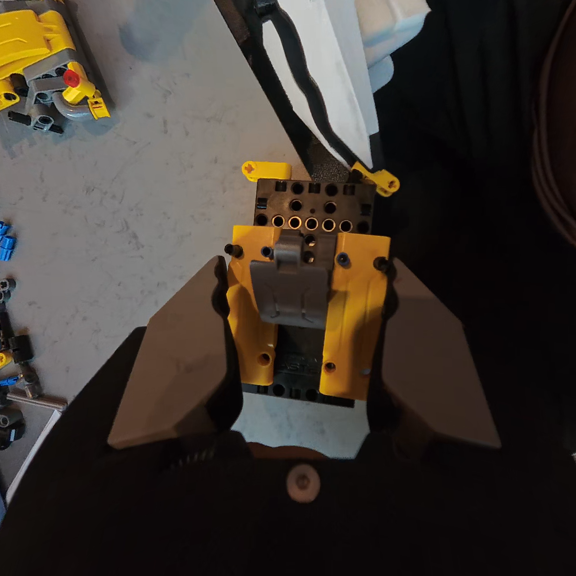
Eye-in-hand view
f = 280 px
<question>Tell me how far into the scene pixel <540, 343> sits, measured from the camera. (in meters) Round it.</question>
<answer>0.23</answer>
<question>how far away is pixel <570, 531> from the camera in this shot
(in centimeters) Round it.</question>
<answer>4</answer>
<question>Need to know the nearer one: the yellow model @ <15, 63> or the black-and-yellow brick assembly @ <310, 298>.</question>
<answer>black-and-yellow brick assembly</answer>
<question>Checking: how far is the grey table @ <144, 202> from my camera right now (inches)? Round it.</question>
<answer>7</answer>
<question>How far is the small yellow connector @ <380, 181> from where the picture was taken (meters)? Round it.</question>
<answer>0.13</answer>
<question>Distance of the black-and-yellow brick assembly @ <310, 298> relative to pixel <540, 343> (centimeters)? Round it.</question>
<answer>24</answer>
